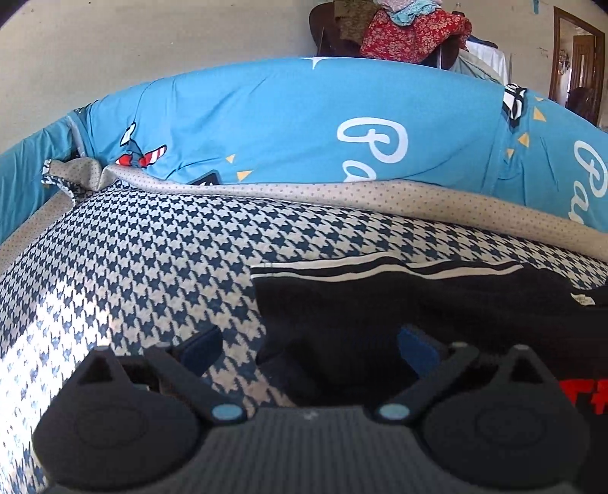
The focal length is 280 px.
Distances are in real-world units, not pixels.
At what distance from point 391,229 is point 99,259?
34.4cm

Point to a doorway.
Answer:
(578,64)

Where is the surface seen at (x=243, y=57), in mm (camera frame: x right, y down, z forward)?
(-252, -763, 834)

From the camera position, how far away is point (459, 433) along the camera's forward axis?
0.158ft

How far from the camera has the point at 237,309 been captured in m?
0.23

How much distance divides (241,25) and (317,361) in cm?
112.7

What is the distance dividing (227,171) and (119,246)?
6.67 inches

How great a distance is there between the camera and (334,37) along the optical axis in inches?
36.88

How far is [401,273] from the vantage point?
230 mm

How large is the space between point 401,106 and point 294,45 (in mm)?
1136

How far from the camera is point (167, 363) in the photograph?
0.257 ft

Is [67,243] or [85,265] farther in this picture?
[67,243]

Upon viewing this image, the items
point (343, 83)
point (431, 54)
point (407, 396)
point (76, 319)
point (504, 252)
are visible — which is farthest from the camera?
point (431, 54)

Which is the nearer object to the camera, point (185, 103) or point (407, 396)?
point (407, 396)

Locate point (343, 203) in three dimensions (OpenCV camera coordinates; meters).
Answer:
(0.039, -0.069, 0.325)

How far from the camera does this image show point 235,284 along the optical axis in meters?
0.24

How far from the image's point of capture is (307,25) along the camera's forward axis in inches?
40.57

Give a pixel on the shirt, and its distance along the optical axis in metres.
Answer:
[418, 300], 0.211 metres

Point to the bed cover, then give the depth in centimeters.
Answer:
(152, 265), 26.4 centimeters

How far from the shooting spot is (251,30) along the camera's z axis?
799 millimetres
